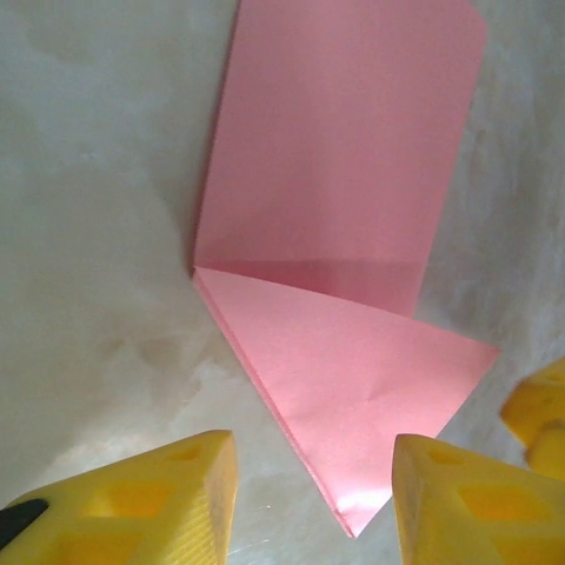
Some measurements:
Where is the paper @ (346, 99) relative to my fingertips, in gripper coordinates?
0.8 centimetres right, then 6.2 centimetres up, then 6.6 centimetres forward

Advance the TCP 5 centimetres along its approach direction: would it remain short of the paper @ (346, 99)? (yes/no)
Yes

